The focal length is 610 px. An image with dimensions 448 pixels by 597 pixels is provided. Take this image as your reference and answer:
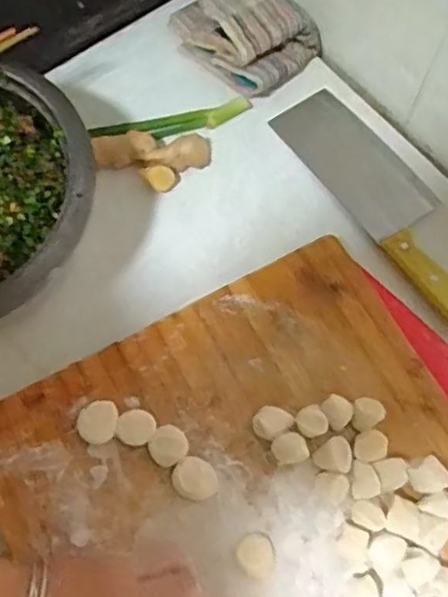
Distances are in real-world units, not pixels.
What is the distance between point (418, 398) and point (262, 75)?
358 mm

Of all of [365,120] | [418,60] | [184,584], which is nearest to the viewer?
[184,584]

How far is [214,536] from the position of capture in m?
0.48

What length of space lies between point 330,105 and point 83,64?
0.28 metres

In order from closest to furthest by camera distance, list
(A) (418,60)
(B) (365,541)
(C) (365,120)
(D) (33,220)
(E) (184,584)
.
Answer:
(E) (184,584)
(B) (365,541)
(D) (33,220)
(A) (418,60)
(C) (365,120)

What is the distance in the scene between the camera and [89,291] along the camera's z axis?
57.9cm

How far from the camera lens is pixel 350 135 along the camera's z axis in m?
0.65

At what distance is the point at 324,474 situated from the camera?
488 millimetres

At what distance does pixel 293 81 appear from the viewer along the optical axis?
656 millimetres

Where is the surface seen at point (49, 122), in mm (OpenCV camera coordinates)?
(-152, -153, 527)

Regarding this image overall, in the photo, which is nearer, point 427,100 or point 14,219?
point 14,219

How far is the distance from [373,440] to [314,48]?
0.42 m

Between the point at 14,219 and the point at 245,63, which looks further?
the point at 245,63

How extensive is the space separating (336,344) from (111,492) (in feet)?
0.74

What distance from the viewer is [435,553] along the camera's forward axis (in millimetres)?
455

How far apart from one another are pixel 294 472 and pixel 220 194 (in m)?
0.28

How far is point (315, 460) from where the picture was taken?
0.49m

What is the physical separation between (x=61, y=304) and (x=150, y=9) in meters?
0.36

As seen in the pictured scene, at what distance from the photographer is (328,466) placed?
19.09 inches

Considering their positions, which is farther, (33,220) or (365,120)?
(365,120)

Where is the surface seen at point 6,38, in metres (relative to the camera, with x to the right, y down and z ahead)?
(-0.192, -0.230, 0.534)

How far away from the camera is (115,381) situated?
1.721ft

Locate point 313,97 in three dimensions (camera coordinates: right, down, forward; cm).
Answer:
(9.5, -21.5, 65.8)
